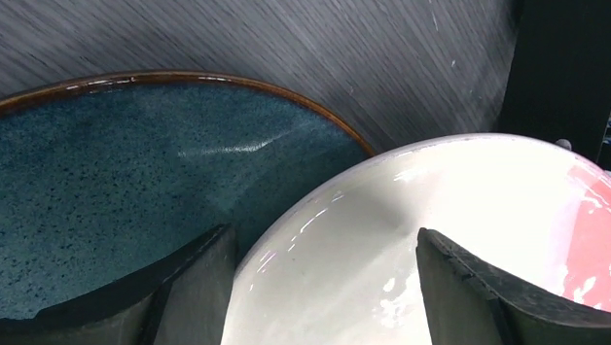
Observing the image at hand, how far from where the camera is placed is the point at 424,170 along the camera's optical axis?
13.9cm

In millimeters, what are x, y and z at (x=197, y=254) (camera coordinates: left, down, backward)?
(28, 22, -113)

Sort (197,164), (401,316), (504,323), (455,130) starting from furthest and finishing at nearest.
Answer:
(455,130) → (401,316) → (197,164) → (504,323)

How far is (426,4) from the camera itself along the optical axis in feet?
0.631

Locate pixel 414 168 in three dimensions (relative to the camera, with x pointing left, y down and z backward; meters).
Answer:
(-0.036, -0.001, -0.138)

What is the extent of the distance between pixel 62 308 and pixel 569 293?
0.191 m

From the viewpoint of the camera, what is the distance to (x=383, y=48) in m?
0.185

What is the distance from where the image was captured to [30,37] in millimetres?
112

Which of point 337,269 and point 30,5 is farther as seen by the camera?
point 337,269

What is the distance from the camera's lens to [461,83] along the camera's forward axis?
22.5 centimetres

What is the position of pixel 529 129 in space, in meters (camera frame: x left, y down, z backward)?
(-0.111, -0.021, -0.201)

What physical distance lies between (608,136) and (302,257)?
17.7cm

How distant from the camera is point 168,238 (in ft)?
0.458

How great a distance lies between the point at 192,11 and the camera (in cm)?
13.3

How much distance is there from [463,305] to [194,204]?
0.089 metres

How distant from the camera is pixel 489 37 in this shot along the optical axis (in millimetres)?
229

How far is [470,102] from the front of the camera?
235 mm

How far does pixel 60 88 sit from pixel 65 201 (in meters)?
0.033

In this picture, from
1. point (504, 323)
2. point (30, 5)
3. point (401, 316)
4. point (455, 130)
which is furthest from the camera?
point (455, 130)

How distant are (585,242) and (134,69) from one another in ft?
0.600

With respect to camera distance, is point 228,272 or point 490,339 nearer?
point 490,339

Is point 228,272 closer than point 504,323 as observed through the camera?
No

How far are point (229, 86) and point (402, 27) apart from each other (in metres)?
0.102
